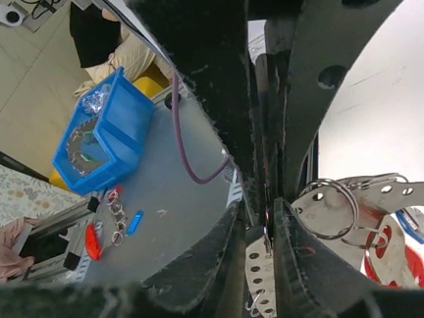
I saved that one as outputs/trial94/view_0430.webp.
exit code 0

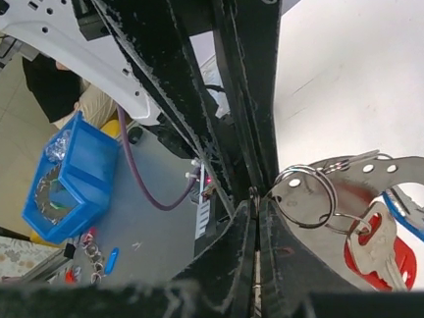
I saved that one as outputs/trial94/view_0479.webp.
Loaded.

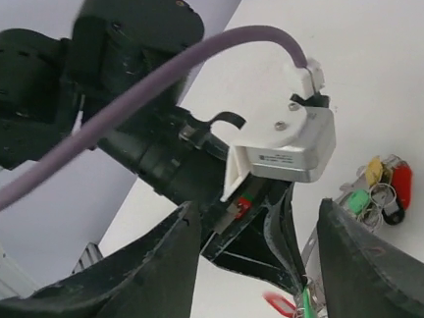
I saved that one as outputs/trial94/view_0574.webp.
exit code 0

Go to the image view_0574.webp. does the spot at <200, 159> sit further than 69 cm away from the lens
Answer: no
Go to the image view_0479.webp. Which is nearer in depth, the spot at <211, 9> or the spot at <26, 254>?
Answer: spot at <211, 9>
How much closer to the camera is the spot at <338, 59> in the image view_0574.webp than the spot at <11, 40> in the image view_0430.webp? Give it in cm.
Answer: 217.2
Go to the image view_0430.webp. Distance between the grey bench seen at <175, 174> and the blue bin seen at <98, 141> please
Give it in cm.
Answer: 18.6
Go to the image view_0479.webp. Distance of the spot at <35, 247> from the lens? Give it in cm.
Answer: 255.7
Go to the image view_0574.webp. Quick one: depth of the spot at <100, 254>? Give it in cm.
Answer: 91.7
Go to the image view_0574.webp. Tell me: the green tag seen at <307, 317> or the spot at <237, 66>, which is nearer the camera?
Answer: green tag seen at <307, 317>
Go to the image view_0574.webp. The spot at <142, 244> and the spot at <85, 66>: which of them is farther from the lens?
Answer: spot at <85, 66>
